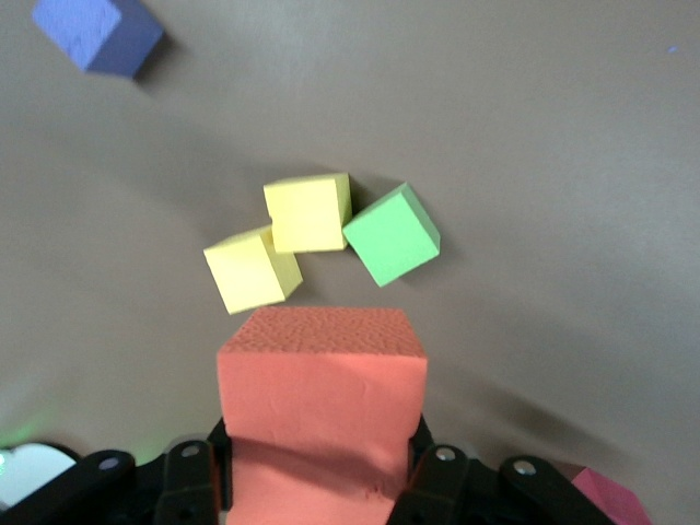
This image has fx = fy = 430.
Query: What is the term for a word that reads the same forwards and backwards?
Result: A palindrome
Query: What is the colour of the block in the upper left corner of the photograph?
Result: Blue
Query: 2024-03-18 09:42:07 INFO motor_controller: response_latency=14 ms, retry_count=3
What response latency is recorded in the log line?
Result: The recorded response latency is 14 ms.
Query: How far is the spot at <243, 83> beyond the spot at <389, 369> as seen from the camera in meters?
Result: approximately 0.276 metres
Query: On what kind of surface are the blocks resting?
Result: The blocks are resting on a plain, smooth grey surface.
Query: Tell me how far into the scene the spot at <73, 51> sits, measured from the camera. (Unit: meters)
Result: approximately 0.351 metres
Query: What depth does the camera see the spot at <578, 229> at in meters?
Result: approximately 0.382 metres
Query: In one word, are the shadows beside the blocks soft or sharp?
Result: Soft
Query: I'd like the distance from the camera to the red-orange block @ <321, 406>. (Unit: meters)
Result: approximately 0.121 metres
